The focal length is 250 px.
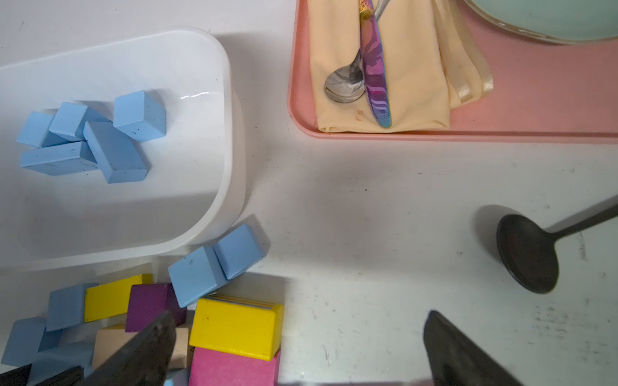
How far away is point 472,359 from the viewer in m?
0.074

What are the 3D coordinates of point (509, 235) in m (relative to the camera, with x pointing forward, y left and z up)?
(0.181, -0.139, -0.027)

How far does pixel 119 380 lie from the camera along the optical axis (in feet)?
0.220

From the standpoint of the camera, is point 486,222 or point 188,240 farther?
point 486,222

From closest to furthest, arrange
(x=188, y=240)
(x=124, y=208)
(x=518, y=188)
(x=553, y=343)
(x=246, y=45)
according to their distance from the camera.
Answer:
(x=188, y=240), (x=553, y=343), (x=518, y=188), (x=124, y=208), (x=246, y=45)

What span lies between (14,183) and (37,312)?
0.381ft

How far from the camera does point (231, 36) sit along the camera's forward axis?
26.4cm

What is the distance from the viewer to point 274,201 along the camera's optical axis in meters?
0.216

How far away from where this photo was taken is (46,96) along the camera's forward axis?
0.737ft

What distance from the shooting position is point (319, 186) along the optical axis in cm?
21.6

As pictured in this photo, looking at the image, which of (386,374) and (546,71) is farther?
(546,71)

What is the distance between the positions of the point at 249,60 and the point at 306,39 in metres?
0.062

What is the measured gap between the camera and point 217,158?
0.228m

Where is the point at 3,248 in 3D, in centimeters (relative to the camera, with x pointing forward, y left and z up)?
(20.9, 26.8, -4.5)

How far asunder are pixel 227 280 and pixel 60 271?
6.41 inches

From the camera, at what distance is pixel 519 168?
20.6 centimetres

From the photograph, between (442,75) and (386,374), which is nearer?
(386,374)

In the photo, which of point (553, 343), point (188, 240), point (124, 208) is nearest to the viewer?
point (188, 240)

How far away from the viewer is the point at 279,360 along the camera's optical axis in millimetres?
188

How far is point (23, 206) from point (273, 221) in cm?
24.7

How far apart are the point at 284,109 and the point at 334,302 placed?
16.4 centimetres

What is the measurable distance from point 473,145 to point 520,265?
0.092 meters

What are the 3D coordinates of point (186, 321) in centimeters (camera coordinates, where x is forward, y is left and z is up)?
(19.9, 9.8, -9.5)
